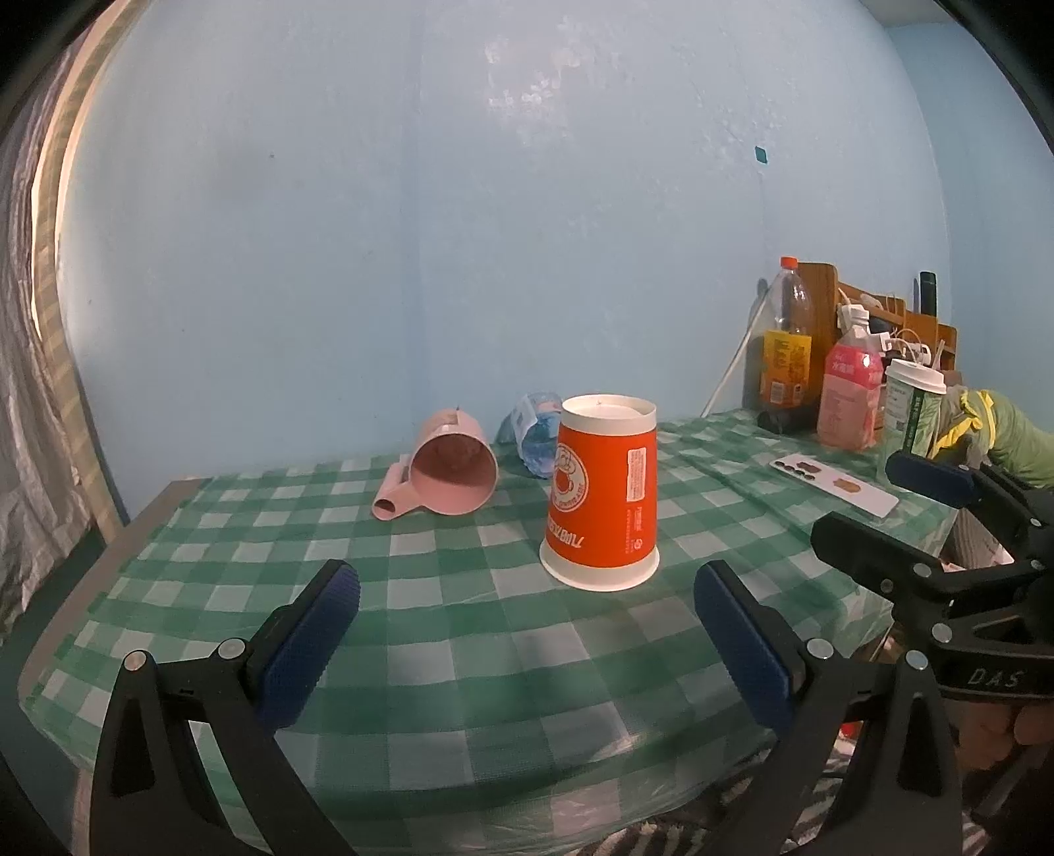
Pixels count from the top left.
Pulled directly away from the camera, would the orange paper cup lead the way ahead of the pink plastic mug? Answer in JSON.
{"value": "no"}
Would `dist(the orange paper cup) > dist(the pink plastic mug)` evaluate to true, with dist measured from the camera? Answer in JSON.
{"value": "no"}
